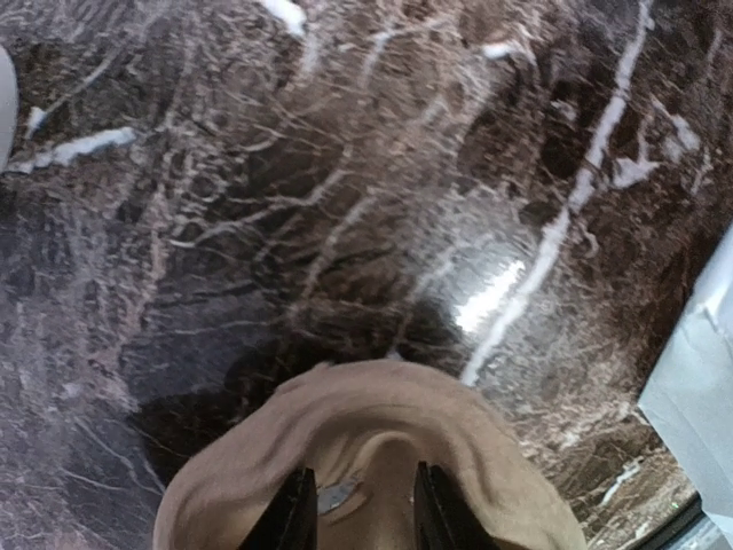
camera-to-spot at (454,447) distance ... 3.8 in
the spot at (353,87) range from camera ... 3.6 in
depth to the spot at (263,519) ... 2.6 in
the spot at (272,510) depth ... 2.8 in
viewer distance to the spot at (228,238) ... 4.1 in
depth of the spot at (233,61) ... 3.5 in
the spot at (454,447) distance from the spot at (228,238) ... 3.3 in
